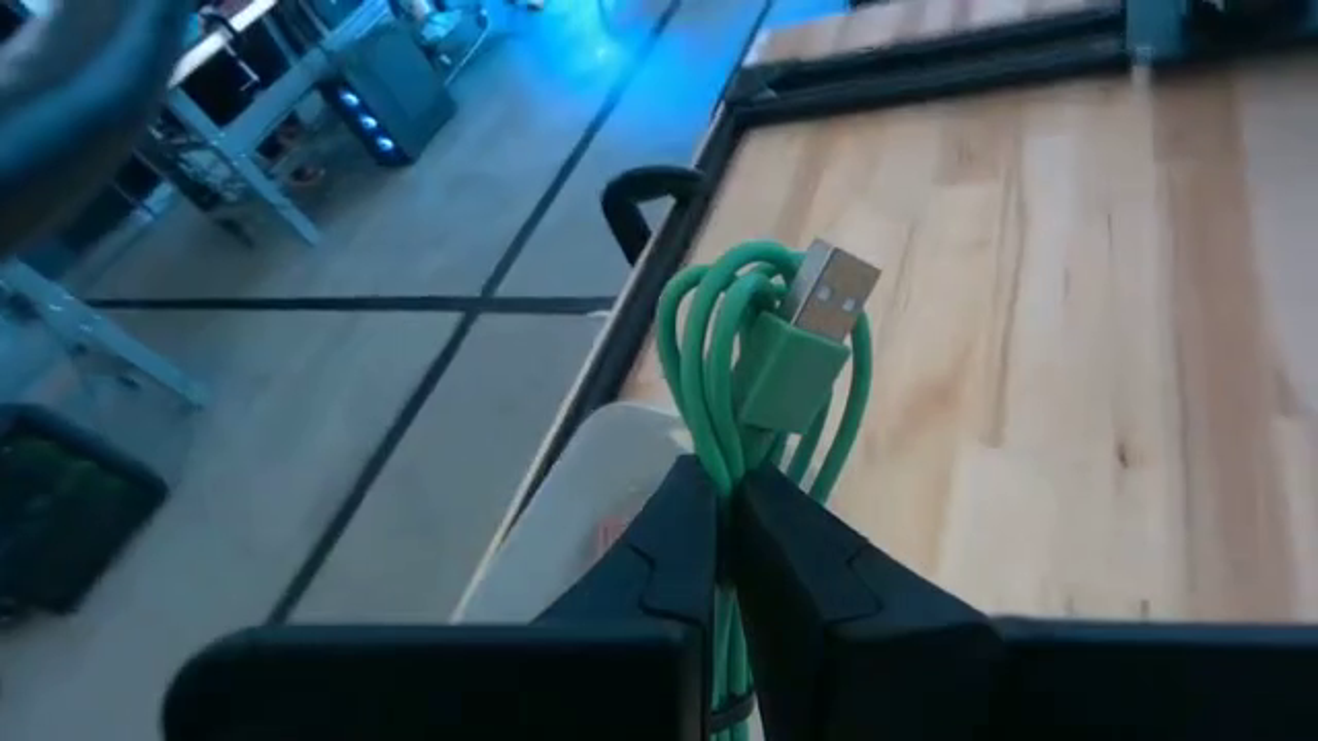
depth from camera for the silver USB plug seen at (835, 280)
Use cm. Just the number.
9.6
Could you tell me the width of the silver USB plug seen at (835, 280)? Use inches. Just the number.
0.5
